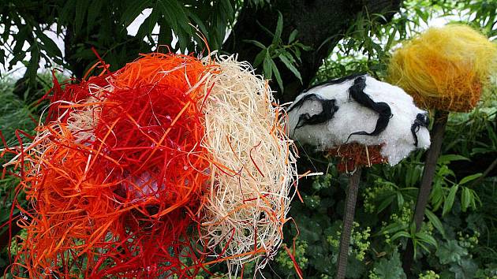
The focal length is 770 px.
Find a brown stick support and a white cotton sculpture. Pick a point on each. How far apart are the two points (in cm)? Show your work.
Brown stick support: pixel (426, 181), depth ≈ 184.2 cm
White cotton sculpture: pixel (360, 117), depth ≈ 137.8 cm
Gap in the image plane ≈ 26.6 cm
Depth gap = 184.2 − 137.8 = 46.4 cm
Distance = √(gap in the image plane² + depth gap²) = √(26.6² + 46.4²) = 53.5 cm
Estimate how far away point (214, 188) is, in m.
1.12
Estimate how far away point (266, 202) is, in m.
1.13
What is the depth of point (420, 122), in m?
1.41
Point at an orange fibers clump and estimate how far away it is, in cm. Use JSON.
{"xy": [357, 156], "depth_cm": 143.0}
